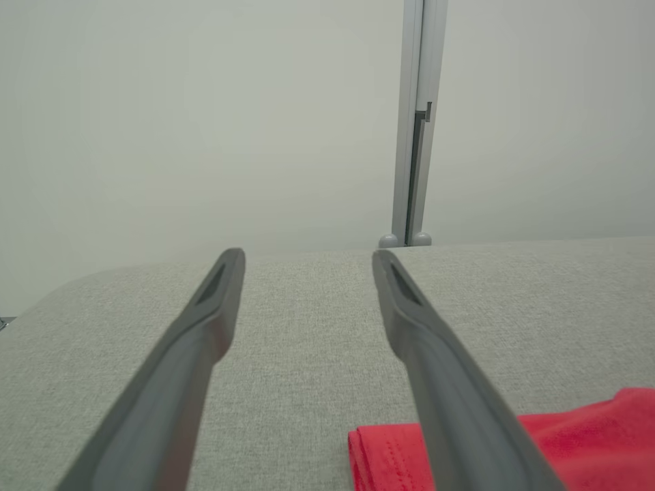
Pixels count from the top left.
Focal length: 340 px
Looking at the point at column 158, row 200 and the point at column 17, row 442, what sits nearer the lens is the point at column 17, row 442.
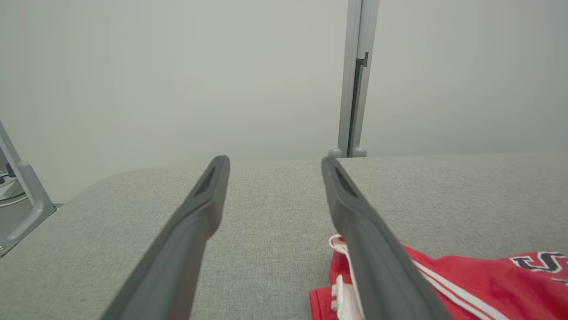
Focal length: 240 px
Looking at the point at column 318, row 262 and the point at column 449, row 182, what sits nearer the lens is the point at column 318, row 262.
